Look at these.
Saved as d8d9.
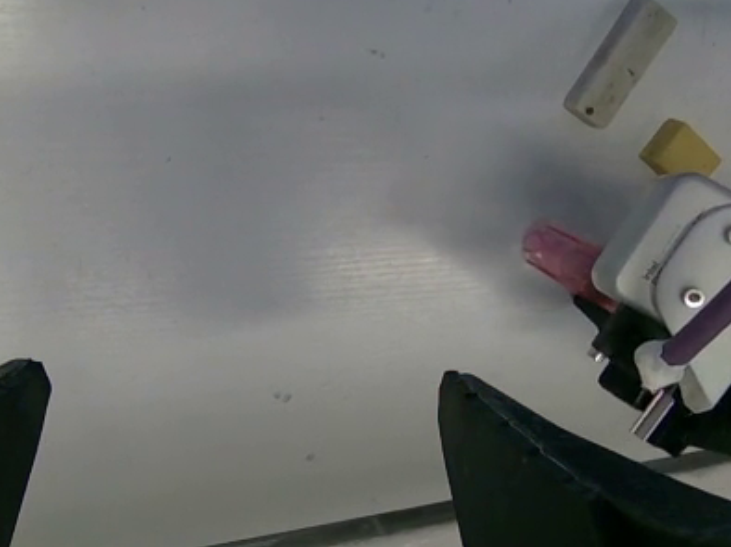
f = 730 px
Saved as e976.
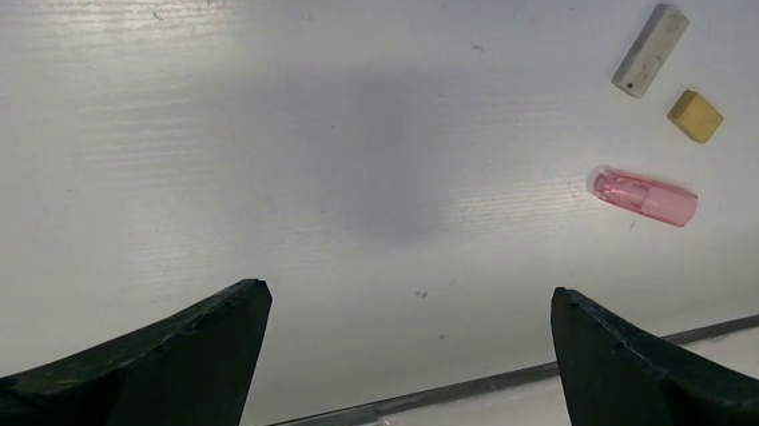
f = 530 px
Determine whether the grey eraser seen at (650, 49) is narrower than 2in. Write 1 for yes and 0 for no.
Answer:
1
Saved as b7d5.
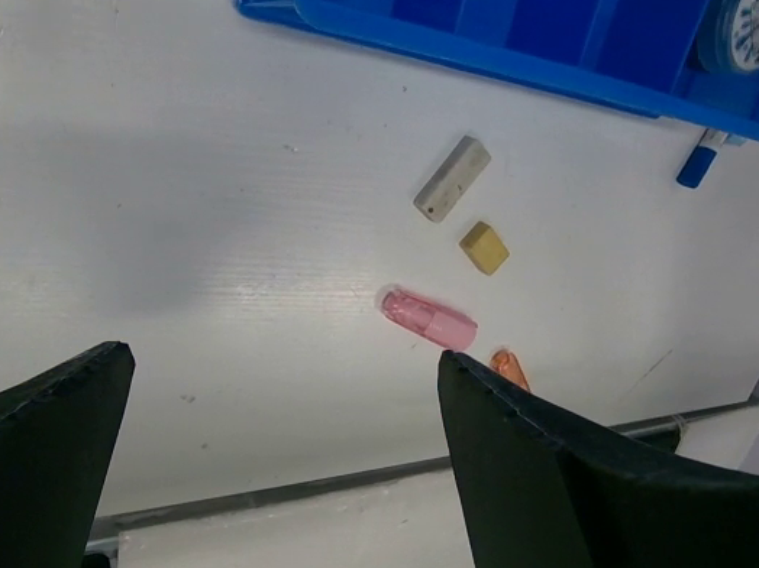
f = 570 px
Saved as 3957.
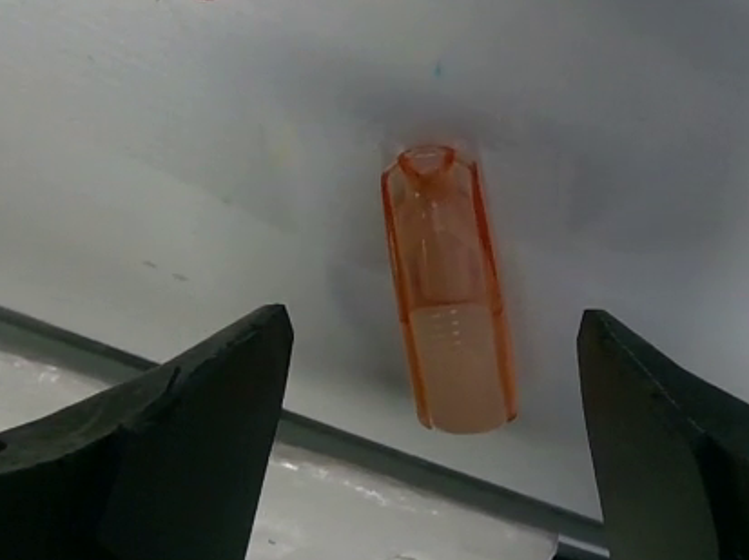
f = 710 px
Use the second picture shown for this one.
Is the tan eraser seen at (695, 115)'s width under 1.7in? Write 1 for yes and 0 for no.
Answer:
1
